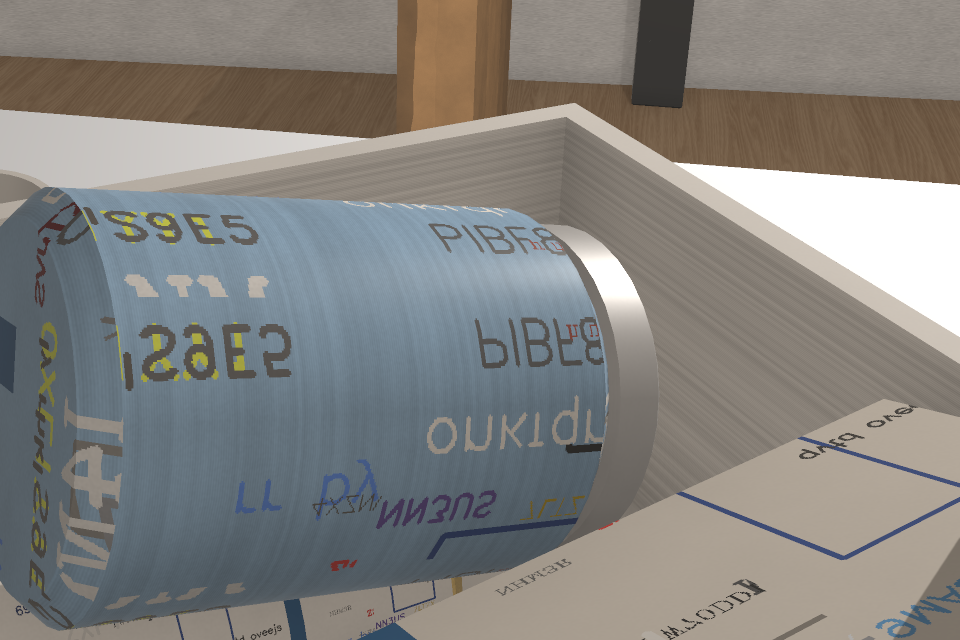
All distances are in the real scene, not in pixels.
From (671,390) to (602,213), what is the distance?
0.196ft

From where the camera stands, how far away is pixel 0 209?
1.206ft

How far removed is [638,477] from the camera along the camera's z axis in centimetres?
31.1

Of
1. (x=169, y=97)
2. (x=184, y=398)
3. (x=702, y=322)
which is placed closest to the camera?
(x=184, y=398)

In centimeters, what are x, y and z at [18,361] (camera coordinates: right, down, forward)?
(-8.9, 0.8, 26.5)

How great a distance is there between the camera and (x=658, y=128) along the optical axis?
268.6cm

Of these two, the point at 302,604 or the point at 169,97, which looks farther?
the point at 169,97

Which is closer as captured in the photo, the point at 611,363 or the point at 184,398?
the point at 184,398

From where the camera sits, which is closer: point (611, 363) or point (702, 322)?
point (611, 363)

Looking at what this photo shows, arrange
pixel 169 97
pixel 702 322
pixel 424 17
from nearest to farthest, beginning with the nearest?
pixel 702 322
pixel 424 17
pixel 169 97

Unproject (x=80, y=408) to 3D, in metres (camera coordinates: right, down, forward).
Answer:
(-0.069, 0.015, 0.237)

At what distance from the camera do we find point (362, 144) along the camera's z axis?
415mm

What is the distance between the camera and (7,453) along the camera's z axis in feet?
0.893

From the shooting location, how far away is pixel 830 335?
0.353m

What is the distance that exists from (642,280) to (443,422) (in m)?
0.165

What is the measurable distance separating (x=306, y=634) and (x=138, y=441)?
0.118 m

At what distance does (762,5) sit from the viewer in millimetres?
2799

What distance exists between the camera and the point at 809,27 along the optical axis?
281.8 centimetres

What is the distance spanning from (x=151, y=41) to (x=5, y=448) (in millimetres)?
2742

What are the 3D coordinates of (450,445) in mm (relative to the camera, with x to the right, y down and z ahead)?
(-6, 25, 274)

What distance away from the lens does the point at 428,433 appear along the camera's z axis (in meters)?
0.270

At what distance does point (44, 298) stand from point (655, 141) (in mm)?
2435

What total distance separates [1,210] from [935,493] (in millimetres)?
247
